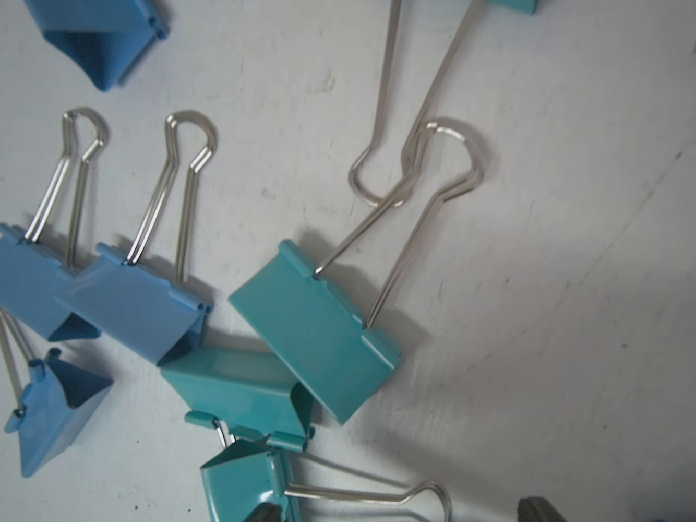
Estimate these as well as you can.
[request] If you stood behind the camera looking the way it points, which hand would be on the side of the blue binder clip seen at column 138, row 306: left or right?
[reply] left
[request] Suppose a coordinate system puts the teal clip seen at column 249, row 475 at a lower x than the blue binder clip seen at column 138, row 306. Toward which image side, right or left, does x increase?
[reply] left
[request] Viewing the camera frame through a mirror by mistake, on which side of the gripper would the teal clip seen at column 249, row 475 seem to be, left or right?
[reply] right
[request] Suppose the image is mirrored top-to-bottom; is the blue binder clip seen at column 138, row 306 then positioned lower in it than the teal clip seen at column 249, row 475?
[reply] yes
